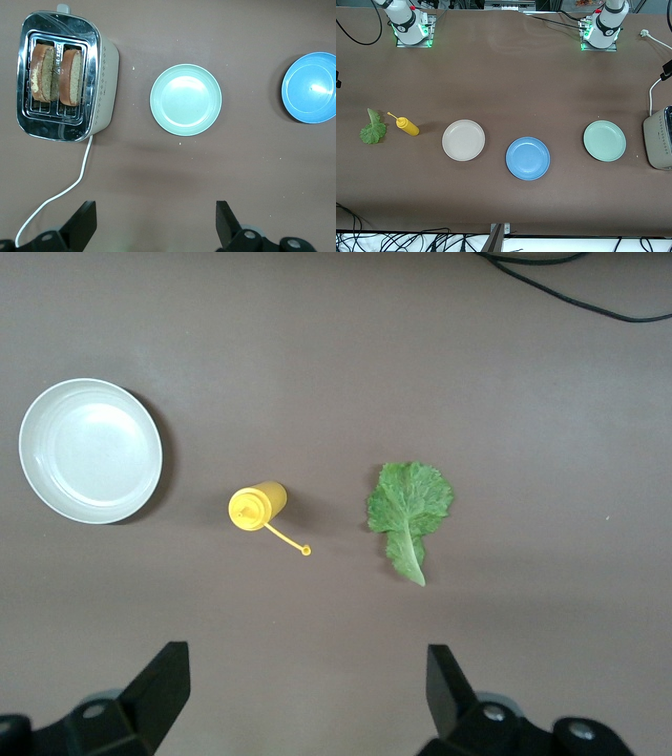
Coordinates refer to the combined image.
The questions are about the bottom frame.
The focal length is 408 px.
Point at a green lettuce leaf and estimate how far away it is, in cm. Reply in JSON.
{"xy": [409, 505], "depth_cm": 56.5}
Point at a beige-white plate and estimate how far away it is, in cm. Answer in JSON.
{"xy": [91, 450], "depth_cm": 57.3}
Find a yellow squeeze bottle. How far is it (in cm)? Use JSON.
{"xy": [257, 507], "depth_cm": 43.6}
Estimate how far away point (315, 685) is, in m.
0.627
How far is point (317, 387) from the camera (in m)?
0.564
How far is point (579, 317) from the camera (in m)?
0.547
